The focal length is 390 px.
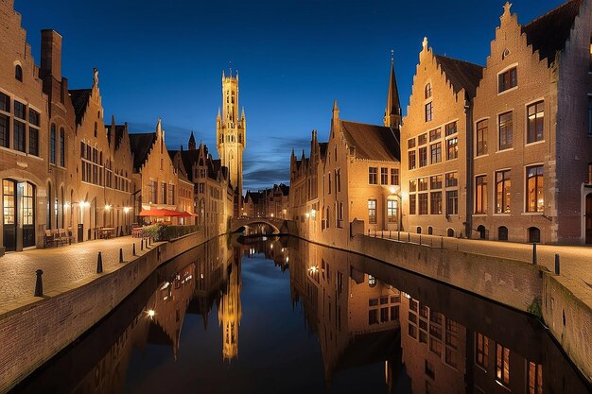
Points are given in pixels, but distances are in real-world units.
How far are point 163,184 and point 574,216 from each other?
37337 millimetres

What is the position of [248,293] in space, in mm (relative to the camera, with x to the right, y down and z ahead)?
(-2696, 5446, 21797)

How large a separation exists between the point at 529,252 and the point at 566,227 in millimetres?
4814

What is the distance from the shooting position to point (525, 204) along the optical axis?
2205 centimetres

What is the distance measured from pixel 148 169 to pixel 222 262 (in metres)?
13.7

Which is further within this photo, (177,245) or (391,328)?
(177,245)

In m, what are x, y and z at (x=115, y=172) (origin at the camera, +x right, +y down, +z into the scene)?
(-15.82, -2.16, 33.91)

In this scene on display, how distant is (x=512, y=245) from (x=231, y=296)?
1529 centimetres

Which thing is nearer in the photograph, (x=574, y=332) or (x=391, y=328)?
(x=574, y=332)

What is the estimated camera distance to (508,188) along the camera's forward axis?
77.4 feet

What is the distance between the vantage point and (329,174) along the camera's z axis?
44.1m

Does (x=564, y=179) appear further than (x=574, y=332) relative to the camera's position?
Yes

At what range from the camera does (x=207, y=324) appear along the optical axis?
595 inches

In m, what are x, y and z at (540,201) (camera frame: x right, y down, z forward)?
(13.45, 0.26, 21.23)

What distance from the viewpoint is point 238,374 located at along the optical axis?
1018 cm

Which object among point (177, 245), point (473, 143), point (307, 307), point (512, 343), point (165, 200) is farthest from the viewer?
point (165, 200)

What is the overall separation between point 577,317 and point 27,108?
78.6 ft

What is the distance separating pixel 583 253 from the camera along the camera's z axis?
1641cm

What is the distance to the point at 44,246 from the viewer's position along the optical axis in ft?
68.9

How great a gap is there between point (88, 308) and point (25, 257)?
795cm

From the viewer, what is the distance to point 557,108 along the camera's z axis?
20344mm

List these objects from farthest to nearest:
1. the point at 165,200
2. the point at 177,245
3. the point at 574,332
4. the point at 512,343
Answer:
the point at 165,200, the point at 177,245, the point at 512,343, the point at 574,332

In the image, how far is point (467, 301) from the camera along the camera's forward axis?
15.9 meters
